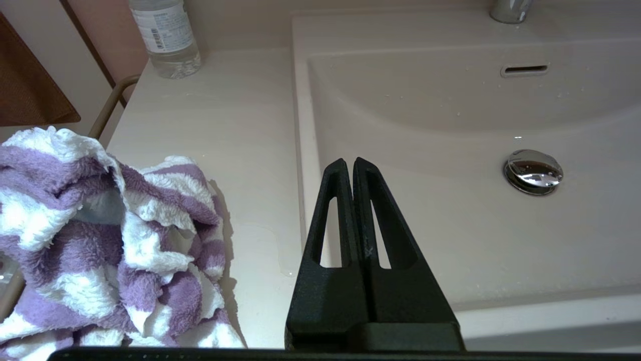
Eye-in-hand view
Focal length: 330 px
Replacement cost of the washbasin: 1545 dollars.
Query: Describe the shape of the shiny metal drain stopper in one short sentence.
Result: The drain stopper is round with a domed top.
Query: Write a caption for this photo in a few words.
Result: Black gripper beside a bathroom sink
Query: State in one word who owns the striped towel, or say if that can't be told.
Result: Unknown
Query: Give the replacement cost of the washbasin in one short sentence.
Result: The washbasin's replacement cost is 1545 dollars.
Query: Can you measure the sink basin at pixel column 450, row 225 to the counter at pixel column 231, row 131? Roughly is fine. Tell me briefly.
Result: 290 mm or so.
